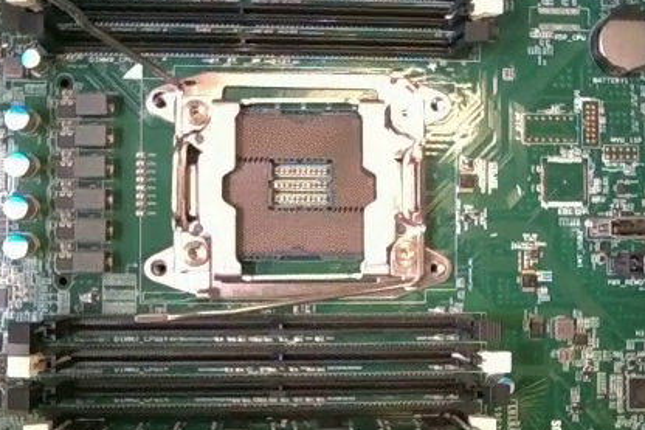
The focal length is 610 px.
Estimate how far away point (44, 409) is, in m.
0.201
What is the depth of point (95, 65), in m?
0.208
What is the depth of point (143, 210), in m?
0.207
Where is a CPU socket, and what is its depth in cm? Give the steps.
Pixel: (296, 168)
Opposite edges: (172, 187), (422, 187)
Span in the image = 422 − 172 = 250 px
Physical span ≈ 8.4 cm
Distance = focal length × physical span ÷ span in the image = 610 × 8.4 ÷ 250 = 20.5 cm
